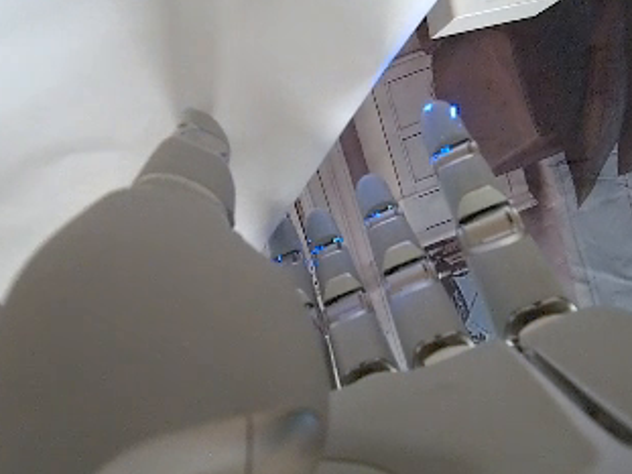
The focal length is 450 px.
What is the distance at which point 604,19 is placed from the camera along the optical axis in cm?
62.5

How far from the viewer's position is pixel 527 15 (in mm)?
595

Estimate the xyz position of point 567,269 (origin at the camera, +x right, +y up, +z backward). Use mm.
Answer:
(347, -43, -633)

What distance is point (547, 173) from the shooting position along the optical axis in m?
0.626

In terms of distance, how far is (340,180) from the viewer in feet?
1.930

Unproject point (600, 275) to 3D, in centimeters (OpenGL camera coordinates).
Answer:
(39.6, -5.1, -64.1)

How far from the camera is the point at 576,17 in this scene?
2.051 ft

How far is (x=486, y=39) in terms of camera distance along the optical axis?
60.1 cm

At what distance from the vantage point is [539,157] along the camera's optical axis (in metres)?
0.622

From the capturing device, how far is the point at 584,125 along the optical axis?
63.0 cm

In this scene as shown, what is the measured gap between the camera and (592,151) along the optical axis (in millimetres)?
632

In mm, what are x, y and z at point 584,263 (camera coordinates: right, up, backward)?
(370, -35, -636)
